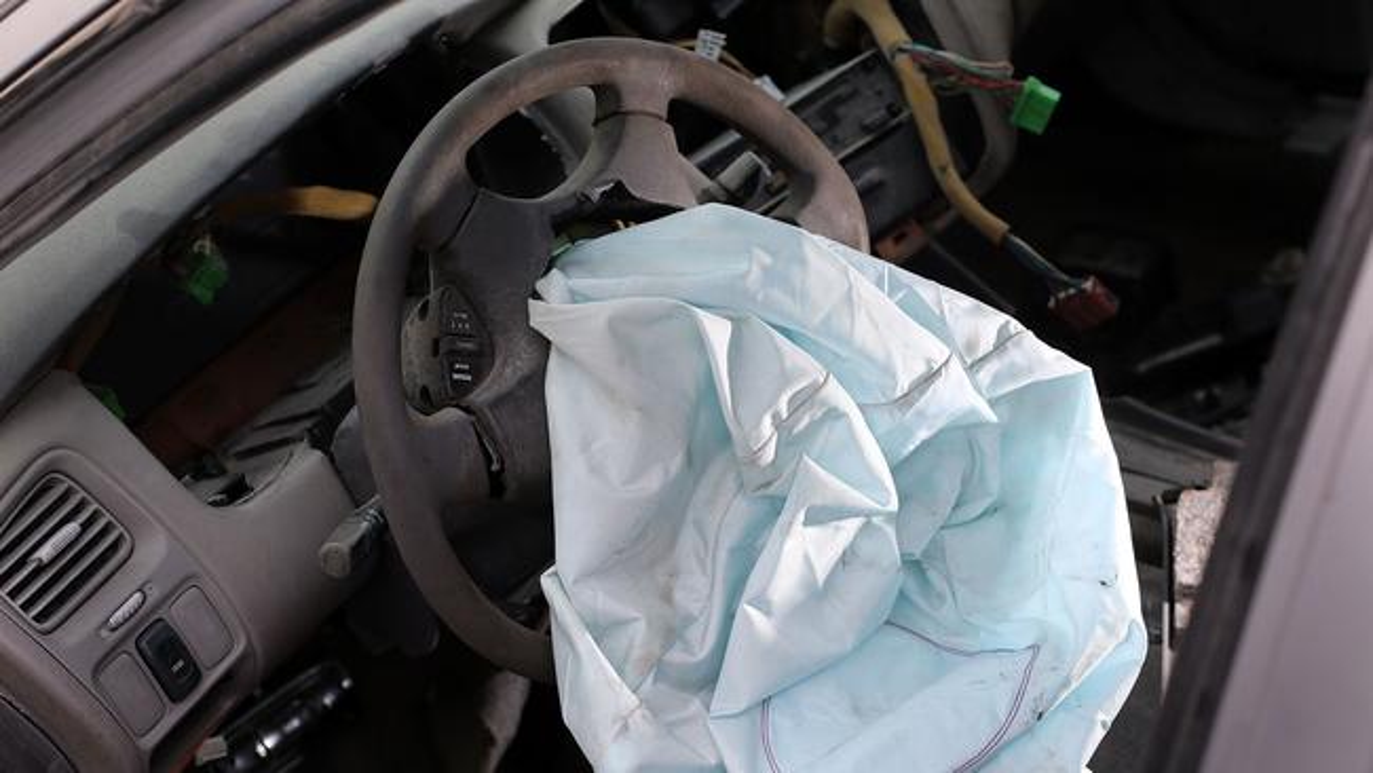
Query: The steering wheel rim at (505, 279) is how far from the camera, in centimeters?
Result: 140.6cm.
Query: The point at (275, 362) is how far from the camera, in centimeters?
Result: 167.7cm.
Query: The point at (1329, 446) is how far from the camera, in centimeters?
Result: 106.1cm.
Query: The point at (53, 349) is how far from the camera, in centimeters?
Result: 141.3cm.
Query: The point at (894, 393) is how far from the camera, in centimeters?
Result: 133.9cm.
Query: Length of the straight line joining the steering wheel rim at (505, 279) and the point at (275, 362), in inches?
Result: About 13.0in, straight-line.
